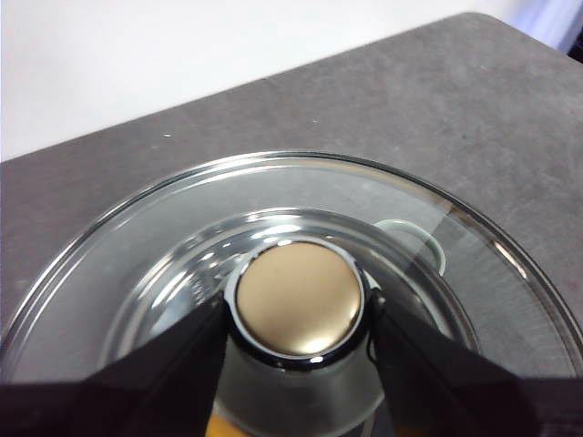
The spot at pixel (19, 214) to the spot at pixel (228, 82), how far? [mm] Roughly is fine.
Answer:
~353 millimeters
The spot at pixel (404, 411) to the spot at pixel (459, 360), how far? [mm] Roughly is fine.
Answer:
~22 millimeters
The spot at pixel (169, 309) to the spot at pixel (232, 417), how far? [mm] Roughly is fine.
Answer:
~84 millimeters
